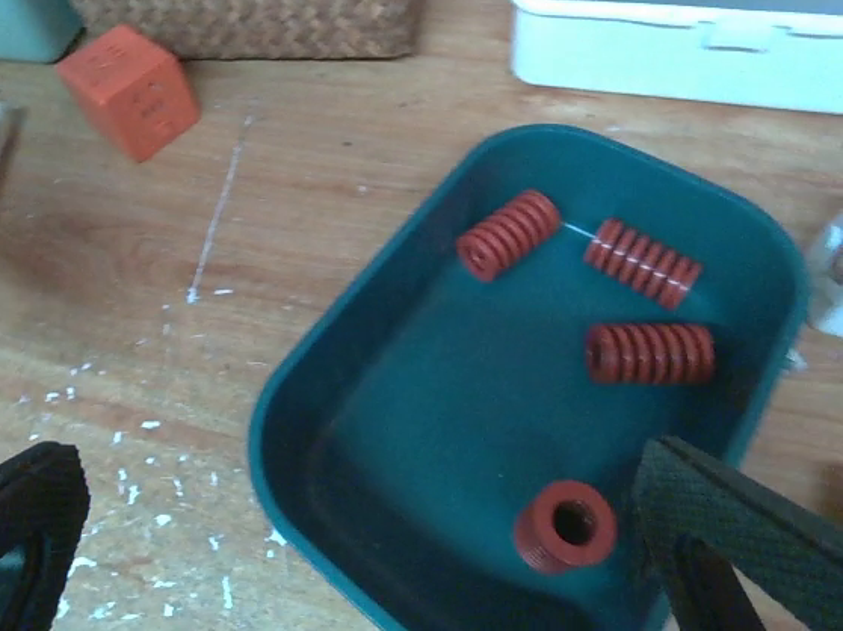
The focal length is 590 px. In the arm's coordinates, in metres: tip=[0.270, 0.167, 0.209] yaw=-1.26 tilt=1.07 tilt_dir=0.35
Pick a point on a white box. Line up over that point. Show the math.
White box: pixel (707, 49)
Spot straight below the gripper: (397, 588)
Error right in the picture ≈ 0.200 m
Error up in the picture ≈ 0.286 m
Picture right, in the arm's axes = (cos(yaw), sin(yaw)) = (cos(-1.26), sin(-1.26)) = (0.306, -0.952)
Picture up, in the arm's axes = (-sin(yaw), cos(yaw)) = (0.952, 0.306)
Move = error right · picture right + error up · picture up = 0.200 · (0.306, -0.952) + 0.286 · (0.952, 0.306) = (0.333, -0.103) m
New position = tip + move = (0.270, 0.167) + (0.333, -0.103) = (0.603, 0.064) m
Length of the move = √(0.333² + (-0.103)²) = 0.349 m
Already lined up (within 0.02 m)? 0.349 ≥ 0.02, so no
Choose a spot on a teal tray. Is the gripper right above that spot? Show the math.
Teal tray: pixel (435, 400)
Spot straight below the gripper: (397, 588)
Error right in the picture ≈ 0.022 m
Error up in the picture ≈ 0.084 m
Picture right, in the arm's axes = (cos(yaw), sin(yaw)) = (cos(-1.26), sin(-1.26)) = (0.306, -0.952)
Picture up, in the arm's axes = (-sin(yaw), cos(yaw)) = (0.952, 0.306)
Move = error right · picture right + error up · picture up = 0.022 · (0.306, -0.952) + 0.084 · (0.952, 0.306) = (0.087, 0.005) m
New position = tip + move = (0.270, 0.167) + (0.087, 0.005) = (0.357, 0.172) m
Length of the move = √(0.087² + 0.005²) = 0.087 m
Lined up (within 0.02 m)? 0.087 ≥ 0.02, so no
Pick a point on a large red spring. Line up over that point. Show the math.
Large red spring: pixel (521, 224)
Spot straight below the gripper: (397, 588)
Error right in the picture ≈ 0.074 m
Error up in the picture ≈ 0.175 m
Picture right, in the arm's axes = (cos(yaw), sin(yaw)) = (cos(-1.26), sin(-1.26)) = (0.306, -0.952)
Picture up, in the arm's axes = (-sin(yaw), cos(yaw)) = (0.952, 0.306)
Move = error right · picture right + error up · picture up = 0.074 · (0.306, -0.952) + 0.175 · (0.952, 0.306) = (0.189, -0.017) m
New position = tip + move = (0.270, 0.167) + (0.189, -0.017) = (0.459, 0.150) m
Length of the move = √(0.189² + (-0.017)²) = 0.190 m
Already lined up (within 0.02 m)? 0.190 ≥ 0.02, so no
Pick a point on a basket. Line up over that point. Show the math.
Basket: pixel (260, 5)
Spot straight below the gripper: (397, 588)
Error right in the picture ≈ -0.083 m
Error up in the picture ≈ 0.352 m
Picture right, in the arm's axes = (cos(yaw), sin(yaw)) = (cos(-1.26), sin(-1.26)) = (0.306, -0.952)
Picture up, in the arm's axes = (-sin(yaw), cos(yaw)) = (0.952, 0.306)
Move = error right · picture right + error up · picture up = -0.083 · (0.306, -0.952) + 0.352 · (0.952, 0.306) = (0.310, 0.187) m
New position = tip + move = (0.270, 0.167) + (0.310, 0.187) = (0.580, 0.354) m
Length of the move = √(0.310² + 0.187²) = 0.362 m
Already lined up (within 0.02 m)? 0.362 ≥ 0.02, so no
